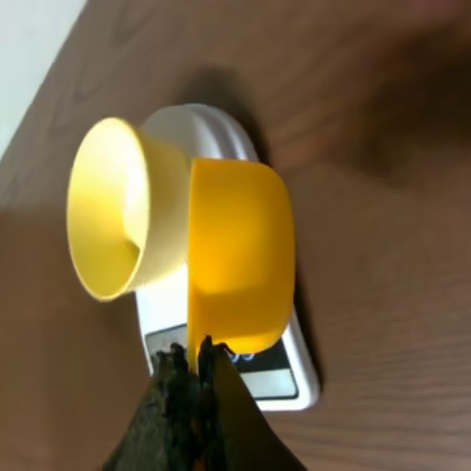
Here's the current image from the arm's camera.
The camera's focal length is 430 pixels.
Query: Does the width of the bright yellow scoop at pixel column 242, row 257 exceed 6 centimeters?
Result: No
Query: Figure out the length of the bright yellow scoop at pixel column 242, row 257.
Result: Approx. 5.4 centimeters
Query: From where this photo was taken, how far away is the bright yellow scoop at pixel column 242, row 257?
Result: Approx. 11.0 centimeters
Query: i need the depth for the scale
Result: Approx. 27.9 centimeters
